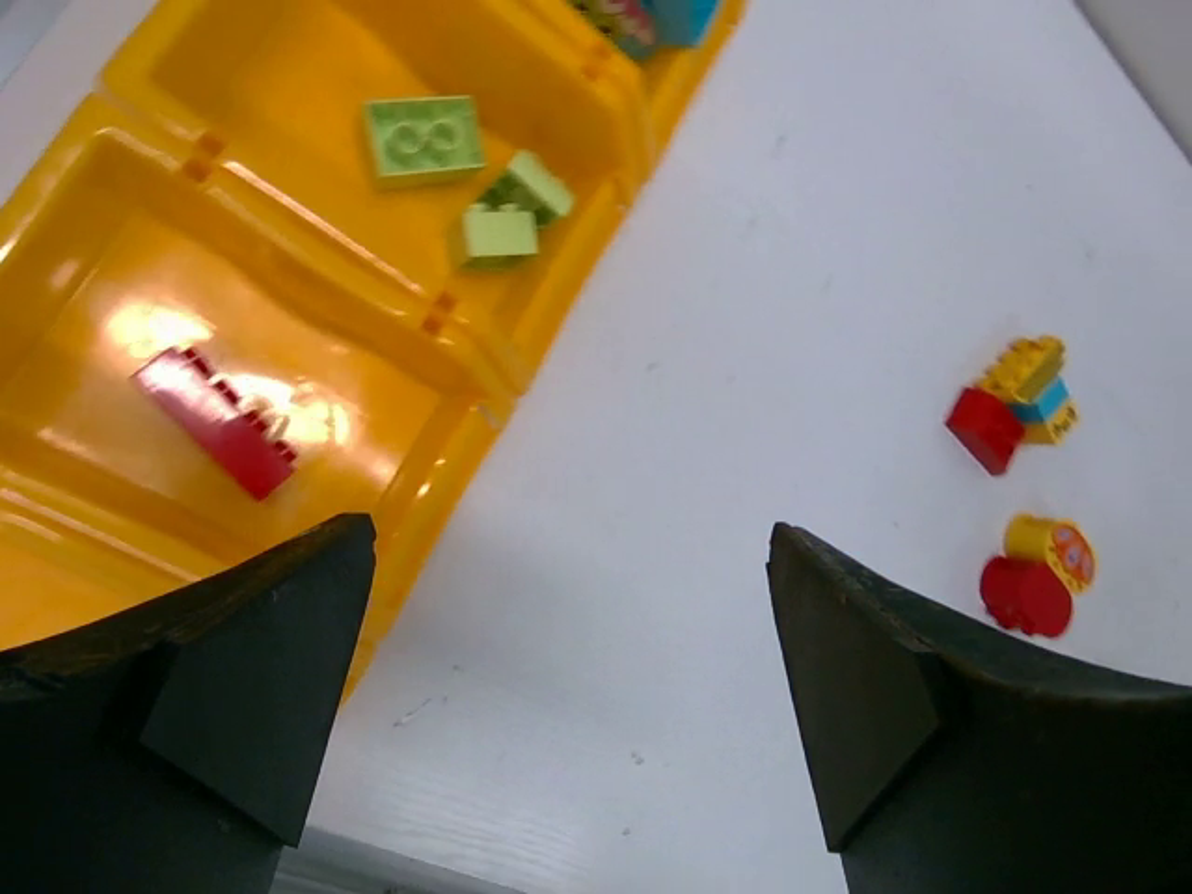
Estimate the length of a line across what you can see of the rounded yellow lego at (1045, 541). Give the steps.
Actual size ~ 7.0 cm
Endpoints: (1010, 522), (1096, 570)
Size in pixels = sqrt((1096 - 1010)**2 + (570 - 522)**2) = 98 px
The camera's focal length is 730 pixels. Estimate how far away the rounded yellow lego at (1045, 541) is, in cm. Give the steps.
Depth = focal length * actual size / size in pixels = 730 * 7.0 / 98 = 52.1 cm
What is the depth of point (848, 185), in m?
0.448
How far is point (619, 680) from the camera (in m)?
0.389
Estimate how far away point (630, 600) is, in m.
0.390
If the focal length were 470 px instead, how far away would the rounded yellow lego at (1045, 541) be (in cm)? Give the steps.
Depth = focal length * actual size / size in pixels = 470 * 7.0 / 98 = 33.6 cm
